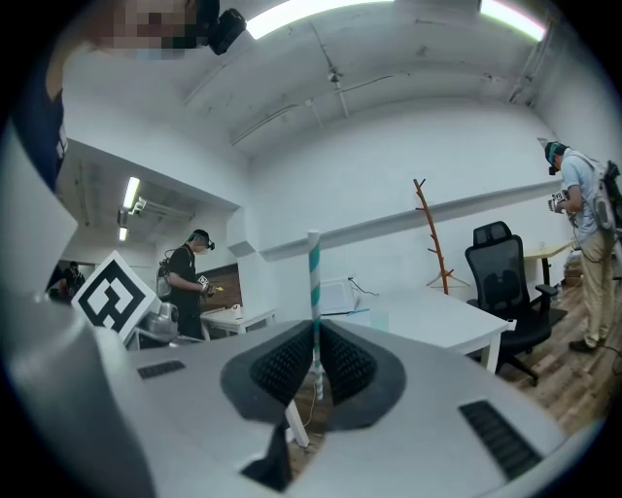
Compute the depth of the point at 244,324 in camera coordinates. No need to be exact.

4 feet

Between the point at 184,188 and the point at 408,189, what's the distance? No need to be exact.

8 feet

I want the one farther from the camera, the point at 326,186 or the point at 408,189.

the point at 326,186

The point at 184,188 or the point at 275,204: which one is nearer the camera?

the point at 184,188

Work out which of the point at 201,152 and the point at 297,372 is closer to the camera.

the point at 297,372

In the actual world, the point at 275,204 is how far from the point at 297,372? No need to be exact.

7 feet

